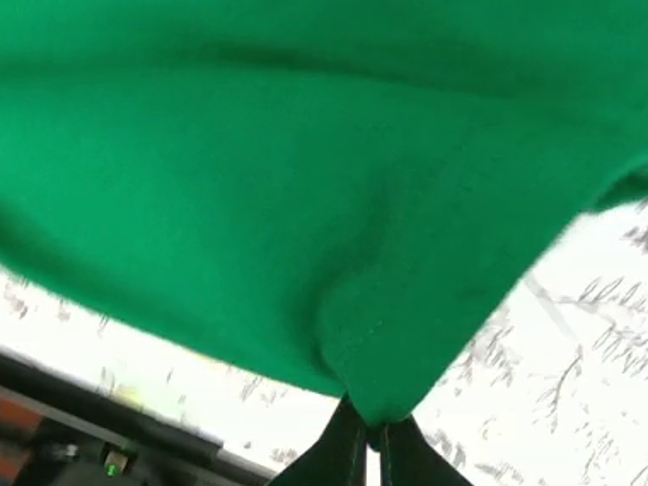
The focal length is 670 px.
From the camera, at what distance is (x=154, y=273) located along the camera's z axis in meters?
0.173

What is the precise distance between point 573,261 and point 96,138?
116 millimetres

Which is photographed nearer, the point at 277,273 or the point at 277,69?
the point at 277,69

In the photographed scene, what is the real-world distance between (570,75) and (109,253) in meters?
0.114

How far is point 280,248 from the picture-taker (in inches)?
6.23

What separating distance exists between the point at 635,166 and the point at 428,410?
0.111 m

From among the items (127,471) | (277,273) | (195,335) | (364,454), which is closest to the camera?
(364,454)

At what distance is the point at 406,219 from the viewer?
0.146 m

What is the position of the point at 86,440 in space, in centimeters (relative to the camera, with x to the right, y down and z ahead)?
(-8.8, 7.4, 25.0)

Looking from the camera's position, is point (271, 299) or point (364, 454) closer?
point (364, 454)

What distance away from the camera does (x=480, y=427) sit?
8.44 inches

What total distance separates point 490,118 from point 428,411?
0.110 metres

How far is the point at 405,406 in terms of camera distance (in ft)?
0.416

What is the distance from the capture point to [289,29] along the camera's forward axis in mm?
137

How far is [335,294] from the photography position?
16.0cm

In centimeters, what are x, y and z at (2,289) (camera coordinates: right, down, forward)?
(-10.0, 1.5, 21.6)

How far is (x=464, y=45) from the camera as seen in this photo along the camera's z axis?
0.435ft

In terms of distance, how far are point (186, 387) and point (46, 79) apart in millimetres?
117

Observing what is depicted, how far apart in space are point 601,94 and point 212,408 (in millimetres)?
166

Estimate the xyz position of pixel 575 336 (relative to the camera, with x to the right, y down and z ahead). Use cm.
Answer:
(7.0, 2.6, 18.1)

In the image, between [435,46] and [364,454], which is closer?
[364,454]

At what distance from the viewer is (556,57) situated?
0.130 metres

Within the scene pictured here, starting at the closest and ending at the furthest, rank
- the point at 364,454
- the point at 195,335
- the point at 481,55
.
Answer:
the point at 364,454 → the point at 481,55 → the point at 195,335
